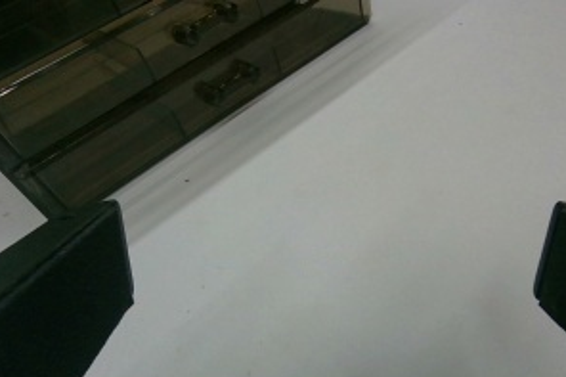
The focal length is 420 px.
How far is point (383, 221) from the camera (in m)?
0.165
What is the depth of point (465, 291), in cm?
13.6
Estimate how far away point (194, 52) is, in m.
0.211
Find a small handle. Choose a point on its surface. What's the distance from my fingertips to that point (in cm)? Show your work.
Where the fingertips would meet: pixel (341, 237), depth ≈ 11.2 cm
Small handle: pixel (215, 90), depth ≈ 22.6 cm
Forward = object depth - fingertip depth = 22.6 - 11.2 = 11.4 cm
Right of the fingertips ≈ -5.8 cm
Down from the fingertips ≈ -7.8 cm
Distance = √(forward² + right² + down²) = √(11.4² + (-5.8)² + (-7.8)²) = 15.0 cm
